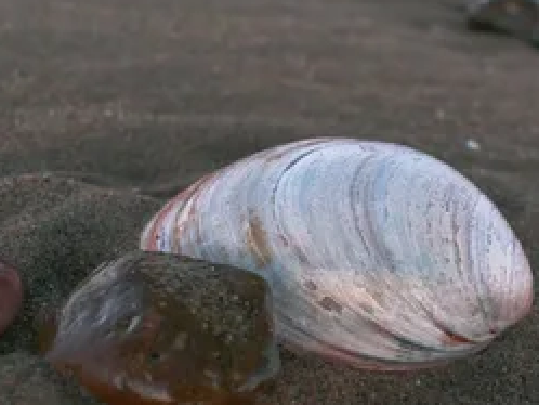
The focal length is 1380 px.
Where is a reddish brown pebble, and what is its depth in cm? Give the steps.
Location: (167, 338)
Edges: (55, 334), (273, 341)
Apparent size = √((273 − 55)² + (341 − 334)²) = 218 px
Real size ≈ 3.7 cm
Depth = focal length × real size ÷ apparent size = 1380 × 3.7 ÷ 218 = 23.4 cm
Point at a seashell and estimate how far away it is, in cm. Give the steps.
Location: (360, 250)
Edges: (174, 198), (529, 297)
Apparent size = √((529 − 174)² + (297 − 198)²) = 369 px
Real size ≈ 6.8 cm
Depth = focal length × real size ÷ apparent size = 1380 × 6.8 ÷ 369 = 25.4 cm
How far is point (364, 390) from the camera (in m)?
0.251
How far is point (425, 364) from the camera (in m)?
0.255
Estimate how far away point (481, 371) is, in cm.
26.1
